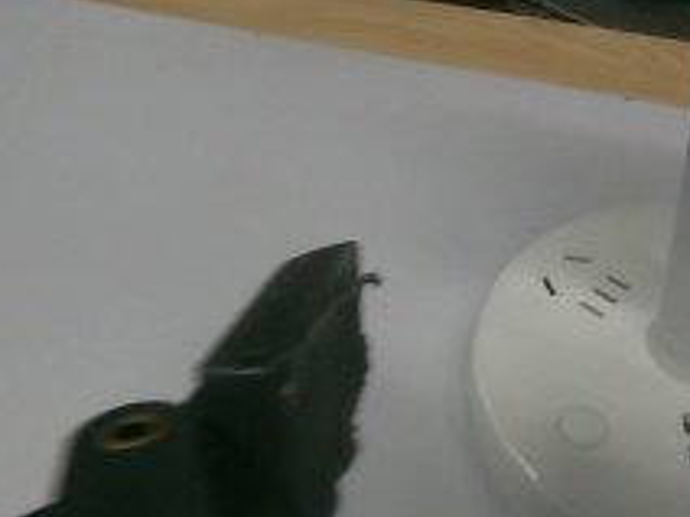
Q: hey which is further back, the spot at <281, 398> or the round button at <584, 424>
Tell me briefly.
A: The round button at <584, 424>, I'd say.
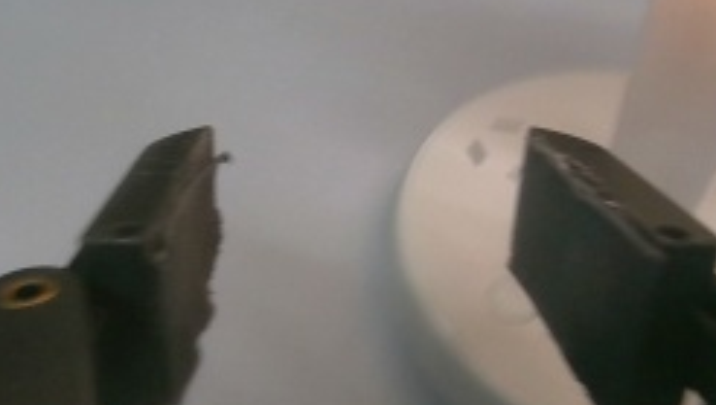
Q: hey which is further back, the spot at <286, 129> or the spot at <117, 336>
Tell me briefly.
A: The spot at <286, 129>, I'd say.
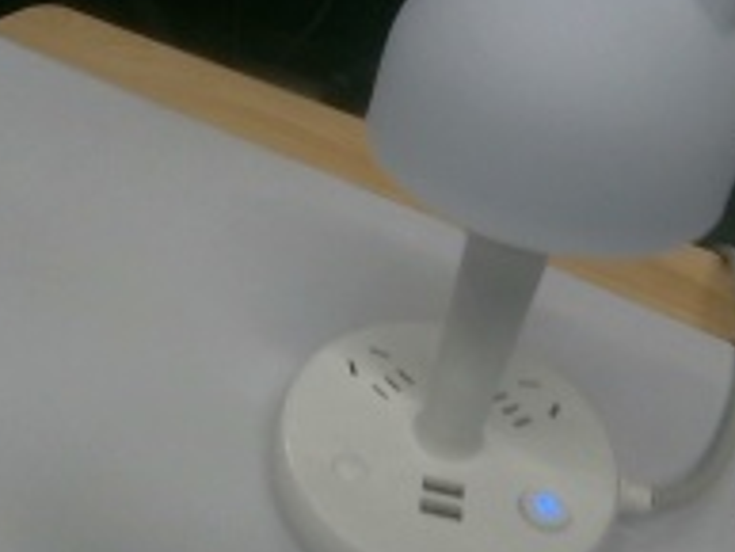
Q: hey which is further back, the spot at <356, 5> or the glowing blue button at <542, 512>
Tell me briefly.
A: The spot at <356, 5>, I'd say.
